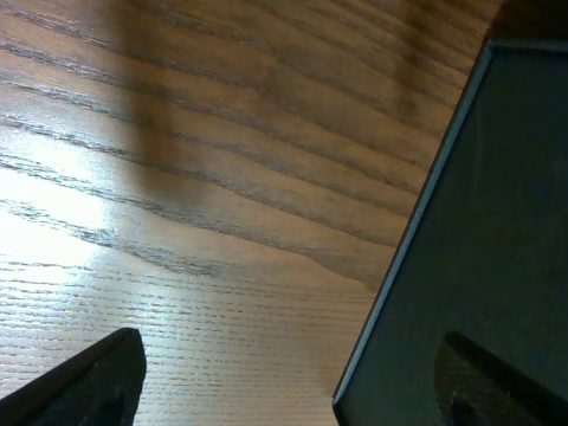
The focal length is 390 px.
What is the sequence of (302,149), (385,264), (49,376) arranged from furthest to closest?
(385,264) → (302,149) → (49,376)

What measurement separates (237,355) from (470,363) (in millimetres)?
114

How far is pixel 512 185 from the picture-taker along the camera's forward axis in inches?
4.58

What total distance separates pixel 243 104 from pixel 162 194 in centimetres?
3.9

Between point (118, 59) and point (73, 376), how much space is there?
8.1cm

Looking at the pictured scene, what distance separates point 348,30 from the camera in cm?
11.8

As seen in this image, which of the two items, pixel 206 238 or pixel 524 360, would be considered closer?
pixel 524 360

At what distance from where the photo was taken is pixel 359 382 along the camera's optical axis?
18.2 cm

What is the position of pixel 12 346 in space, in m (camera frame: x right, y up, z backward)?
(-0.099, -0.048, -0.138)

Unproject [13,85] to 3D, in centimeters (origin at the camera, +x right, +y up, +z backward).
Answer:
(-7.3, 3.4, -10.2)

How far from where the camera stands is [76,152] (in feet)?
0.374

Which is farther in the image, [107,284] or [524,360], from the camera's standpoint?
[107,284]

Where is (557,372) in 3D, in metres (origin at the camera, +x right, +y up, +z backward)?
(0.071, -0.041, -0.099)

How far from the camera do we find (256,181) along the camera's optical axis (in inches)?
5.23

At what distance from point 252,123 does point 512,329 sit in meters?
0.100

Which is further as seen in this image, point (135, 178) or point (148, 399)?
point (148, 399)

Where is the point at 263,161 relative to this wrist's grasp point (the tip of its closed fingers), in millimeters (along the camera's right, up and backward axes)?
(-6, 51, -35)

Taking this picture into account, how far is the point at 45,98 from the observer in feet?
0.346

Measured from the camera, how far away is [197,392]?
17.3 cm

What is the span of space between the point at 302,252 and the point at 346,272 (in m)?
0.024

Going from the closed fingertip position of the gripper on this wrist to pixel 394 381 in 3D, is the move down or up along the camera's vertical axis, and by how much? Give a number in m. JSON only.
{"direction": "down", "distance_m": 0.036}

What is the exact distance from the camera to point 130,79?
0.109 meters

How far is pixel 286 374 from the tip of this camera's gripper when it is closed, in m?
0.098

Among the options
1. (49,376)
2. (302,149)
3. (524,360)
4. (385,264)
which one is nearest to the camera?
(49,376)

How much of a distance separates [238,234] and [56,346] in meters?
0.081

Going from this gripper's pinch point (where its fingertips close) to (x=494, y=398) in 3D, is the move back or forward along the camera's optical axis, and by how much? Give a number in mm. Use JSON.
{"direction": "back", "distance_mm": 27}

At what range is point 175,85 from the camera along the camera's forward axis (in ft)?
0.369
